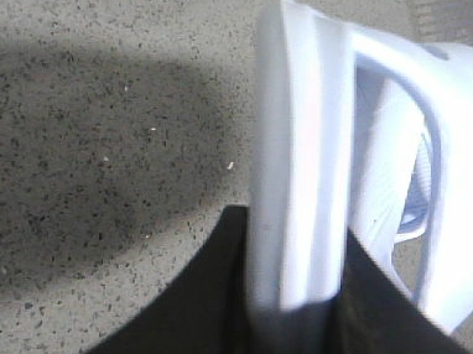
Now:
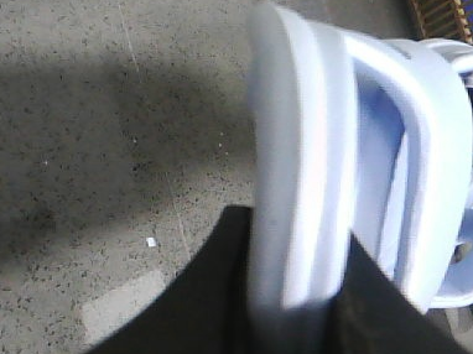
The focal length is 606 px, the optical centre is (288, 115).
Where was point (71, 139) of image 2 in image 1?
hidden
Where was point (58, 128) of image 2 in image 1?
hidden
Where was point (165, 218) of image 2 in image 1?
hidden
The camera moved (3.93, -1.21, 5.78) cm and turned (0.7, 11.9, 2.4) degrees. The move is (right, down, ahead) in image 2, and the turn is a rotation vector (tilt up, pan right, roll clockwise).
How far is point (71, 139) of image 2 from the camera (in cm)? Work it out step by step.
Same point in image 1: hidden, so can't triangulate
Depth by eye ≈ 36.5 cm
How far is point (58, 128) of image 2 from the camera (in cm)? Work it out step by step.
Same point in image 1: hidden, so can't triangulate
Depth by eye ≈ 35.8 cm
